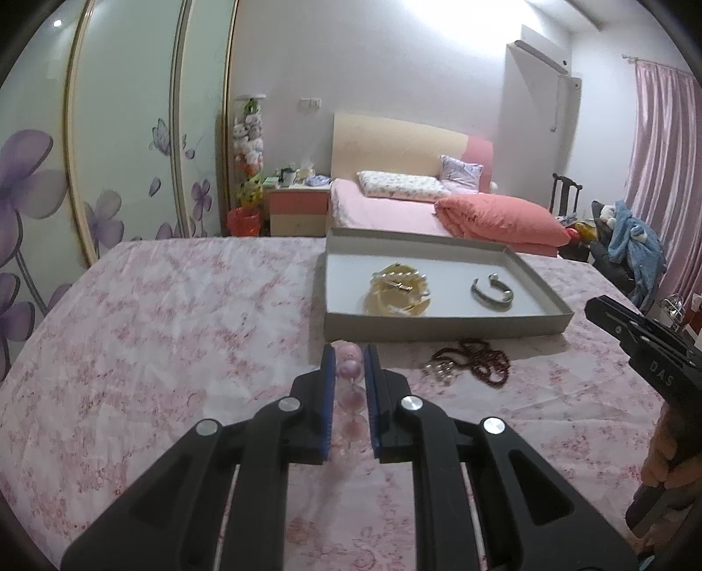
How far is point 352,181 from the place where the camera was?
209.4 cm

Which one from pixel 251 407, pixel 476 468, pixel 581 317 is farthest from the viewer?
pixel 581 317

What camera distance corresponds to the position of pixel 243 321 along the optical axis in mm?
269

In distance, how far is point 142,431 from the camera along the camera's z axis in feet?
0.466

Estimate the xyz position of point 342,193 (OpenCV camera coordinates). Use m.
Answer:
(-0.051, -0.648, 1.805)

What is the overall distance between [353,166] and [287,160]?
553 millimetres

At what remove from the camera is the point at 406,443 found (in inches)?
2.47

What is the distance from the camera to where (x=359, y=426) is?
10.8 cm

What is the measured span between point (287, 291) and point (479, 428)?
286 mm

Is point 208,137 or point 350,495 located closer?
point 350,495

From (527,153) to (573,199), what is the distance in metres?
0.699

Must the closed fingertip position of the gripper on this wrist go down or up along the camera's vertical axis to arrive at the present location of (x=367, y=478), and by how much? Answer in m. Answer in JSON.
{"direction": "down", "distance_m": 0.095}

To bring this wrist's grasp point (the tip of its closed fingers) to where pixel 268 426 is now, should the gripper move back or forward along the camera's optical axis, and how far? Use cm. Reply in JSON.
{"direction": "back", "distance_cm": 6.8}

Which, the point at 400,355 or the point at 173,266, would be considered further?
the point at 173,266

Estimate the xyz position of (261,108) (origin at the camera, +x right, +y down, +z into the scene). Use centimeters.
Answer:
(-71.3, -143.2, 174.6)

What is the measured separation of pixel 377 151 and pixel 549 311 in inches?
80.17

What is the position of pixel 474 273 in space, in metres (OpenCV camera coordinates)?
(0.200, -0.021, 0.402)

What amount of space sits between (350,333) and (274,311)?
0.091m

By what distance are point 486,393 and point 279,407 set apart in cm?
21.5

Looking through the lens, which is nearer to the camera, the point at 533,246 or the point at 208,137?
the point at 533,246

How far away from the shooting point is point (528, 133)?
2010 millimetres

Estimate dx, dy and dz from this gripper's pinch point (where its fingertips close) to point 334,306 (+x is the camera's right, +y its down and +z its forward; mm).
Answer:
(-17, -12, 172)

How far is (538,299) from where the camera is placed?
34.5cm

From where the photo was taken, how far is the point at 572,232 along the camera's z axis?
1.708 meters

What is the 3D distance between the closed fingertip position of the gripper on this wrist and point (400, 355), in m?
0.134

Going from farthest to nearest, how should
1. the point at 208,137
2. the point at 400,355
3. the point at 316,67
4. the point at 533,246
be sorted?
1. the point at 316,67
2. the point at 208,137
3. the point at 533,246
4. the point at 400,355

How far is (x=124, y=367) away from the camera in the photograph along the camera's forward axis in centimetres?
18.7
